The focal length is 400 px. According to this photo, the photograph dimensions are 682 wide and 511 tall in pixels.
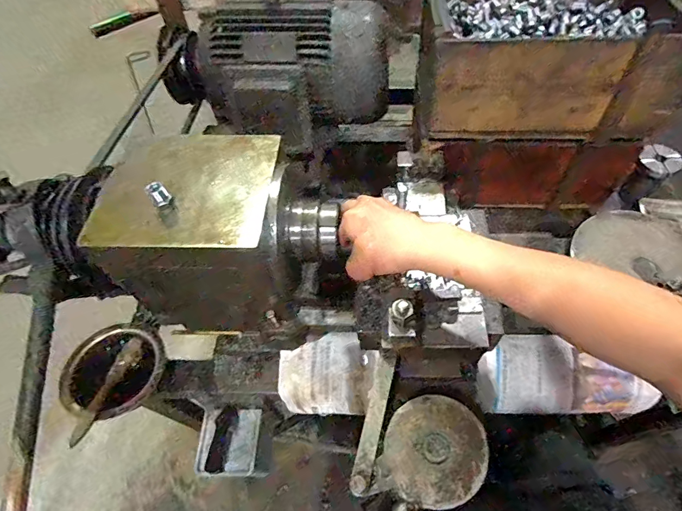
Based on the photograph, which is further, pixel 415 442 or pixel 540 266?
pixel 415 442

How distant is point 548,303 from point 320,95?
484 millimetres

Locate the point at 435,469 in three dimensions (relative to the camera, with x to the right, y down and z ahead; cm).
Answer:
(9.1, 20.7, 37.5)

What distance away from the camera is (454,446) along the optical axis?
15.06 inches

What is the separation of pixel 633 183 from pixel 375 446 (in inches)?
26.16

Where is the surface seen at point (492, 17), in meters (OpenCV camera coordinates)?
(0.221, -0.346, 0.559)

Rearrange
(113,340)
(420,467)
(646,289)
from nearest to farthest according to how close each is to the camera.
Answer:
(646,289)
(420,467)
(113,340)

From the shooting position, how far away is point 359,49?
0.620 metres

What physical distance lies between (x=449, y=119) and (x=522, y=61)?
0.392 ft

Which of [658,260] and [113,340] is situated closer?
[658,260]

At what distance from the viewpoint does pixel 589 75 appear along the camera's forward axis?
1.644ft

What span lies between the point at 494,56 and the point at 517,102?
8.3 cm

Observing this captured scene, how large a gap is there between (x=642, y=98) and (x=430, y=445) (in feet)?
1.836

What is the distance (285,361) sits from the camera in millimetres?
595

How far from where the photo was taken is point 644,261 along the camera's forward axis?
0.498m

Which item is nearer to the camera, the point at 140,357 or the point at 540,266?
the point at 540,266

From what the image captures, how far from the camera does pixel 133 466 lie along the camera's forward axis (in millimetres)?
1275

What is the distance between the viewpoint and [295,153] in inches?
25.68

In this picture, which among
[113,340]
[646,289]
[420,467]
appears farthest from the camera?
[113,340]

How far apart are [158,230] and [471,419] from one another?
35.8cm

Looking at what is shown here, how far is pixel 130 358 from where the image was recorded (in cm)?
60.3

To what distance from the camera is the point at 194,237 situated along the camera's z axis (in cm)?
38.8

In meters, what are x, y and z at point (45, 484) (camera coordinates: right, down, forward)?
(-0.824, 0.643, 1.186)
